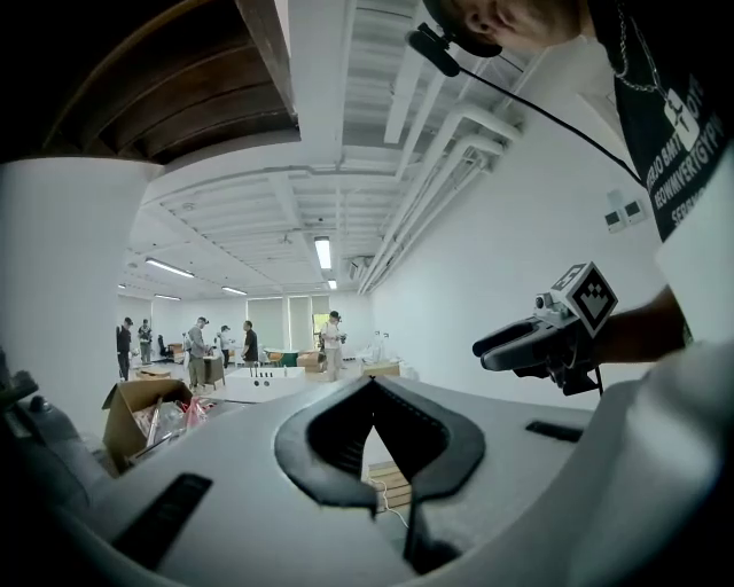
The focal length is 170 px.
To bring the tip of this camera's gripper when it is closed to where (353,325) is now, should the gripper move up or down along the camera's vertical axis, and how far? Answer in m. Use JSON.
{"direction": "down", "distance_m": 0.903}

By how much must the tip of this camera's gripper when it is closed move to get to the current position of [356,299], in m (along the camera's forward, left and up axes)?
(4.809, 0.384, -0.206)

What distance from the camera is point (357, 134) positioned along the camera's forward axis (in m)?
1.033

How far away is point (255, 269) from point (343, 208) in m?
3.075

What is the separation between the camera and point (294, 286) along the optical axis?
15.424ft

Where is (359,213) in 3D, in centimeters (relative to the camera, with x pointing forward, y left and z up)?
(222.3, 13.1, 104.5)

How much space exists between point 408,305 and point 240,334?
14.843 feet

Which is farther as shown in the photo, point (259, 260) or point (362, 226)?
point (259, 260)

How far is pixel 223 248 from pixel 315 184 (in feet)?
7.743

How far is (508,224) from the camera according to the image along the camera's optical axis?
3.287 ft

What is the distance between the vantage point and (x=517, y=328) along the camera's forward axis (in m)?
0.211

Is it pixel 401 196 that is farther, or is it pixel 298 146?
pixel 401 196

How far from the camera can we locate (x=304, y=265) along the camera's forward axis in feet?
12.838

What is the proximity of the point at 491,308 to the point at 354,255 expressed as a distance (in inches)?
115.94

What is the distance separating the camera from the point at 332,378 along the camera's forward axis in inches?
148.30

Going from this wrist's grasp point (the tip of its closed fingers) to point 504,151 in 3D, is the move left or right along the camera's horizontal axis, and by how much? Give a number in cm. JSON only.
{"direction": "right", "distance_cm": 96.9}

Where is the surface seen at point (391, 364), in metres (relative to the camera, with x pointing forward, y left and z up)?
(3.125, -0.426, -1.396)

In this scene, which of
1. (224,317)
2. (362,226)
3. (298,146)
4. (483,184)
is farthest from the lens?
(224,317)

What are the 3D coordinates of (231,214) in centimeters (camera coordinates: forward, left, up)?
(180.2, 180.9, 99.6)

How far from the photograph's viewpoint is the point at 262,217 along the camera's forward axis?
1994 mm

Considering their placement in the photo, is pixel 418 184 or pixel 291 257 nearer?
pixel 418 184

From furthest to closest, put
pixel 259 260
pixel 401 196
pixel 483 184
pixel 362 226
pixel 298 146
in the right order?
pixel 259 260, pixel 362 226, pixel 401 196, pixel 483 184, pixel 298 146

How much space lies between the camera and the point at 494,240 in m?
1.157

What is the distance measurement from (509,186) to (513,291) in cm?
76.2

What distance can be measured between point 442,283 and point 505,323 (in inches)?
37.06

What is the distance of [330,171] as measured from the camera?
1.136 metres

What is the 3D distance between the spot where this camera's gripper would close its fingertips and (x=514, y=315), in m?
1.383
